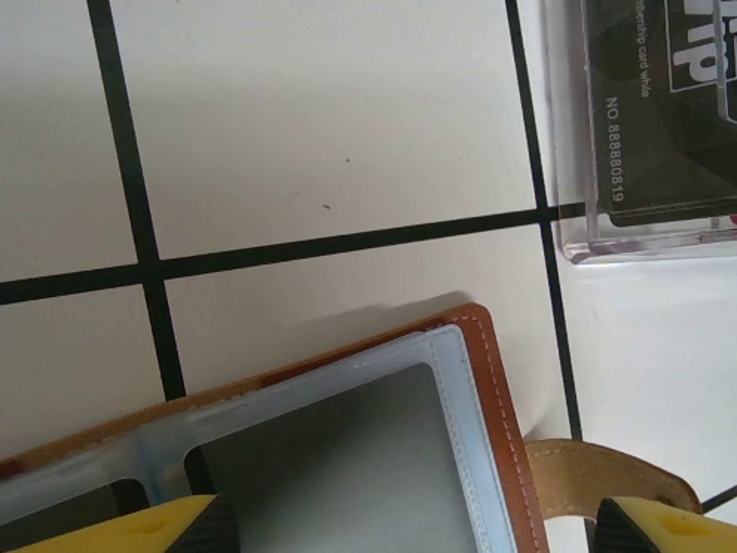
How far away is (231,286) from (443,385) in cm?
5.0

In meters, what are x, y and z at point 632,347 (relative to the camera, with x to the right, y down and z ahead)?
(0.078, 0.021, 0.168)

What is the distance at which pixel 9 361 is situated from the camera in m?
0.108

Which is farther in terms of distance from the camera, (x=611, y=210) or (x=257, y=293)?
(x=611, y=210)

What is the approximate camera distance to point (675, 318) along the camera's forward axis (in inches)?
6.95

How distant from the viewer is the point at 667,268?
6.93 inches

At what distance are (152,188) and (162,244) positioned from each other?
0.011m

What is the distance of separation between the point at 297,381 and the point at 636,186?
100 mm

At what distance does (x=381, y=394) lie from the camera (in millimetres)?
122

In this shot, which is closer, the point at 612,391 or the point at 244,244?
the point at 244,244

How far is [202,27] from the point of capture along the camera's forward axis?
0.125m

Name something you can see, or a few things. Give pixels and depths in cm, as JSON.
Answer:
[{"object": "card holder", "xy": [367, 500], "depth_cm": 11.9}]

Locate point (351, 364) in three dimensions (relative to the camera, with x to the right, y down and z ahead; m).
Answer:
(-0.003, 0.018, 0.121)

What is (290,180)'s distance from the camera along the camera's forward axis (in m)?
0.130

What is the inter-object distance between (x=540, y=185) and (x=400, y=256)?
0.155 ft

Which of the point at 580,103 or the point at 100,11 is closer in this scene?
the point at 100,11

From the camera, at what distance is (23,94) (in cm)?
11.1

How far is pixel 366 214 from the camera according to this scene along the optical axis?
13.7cm
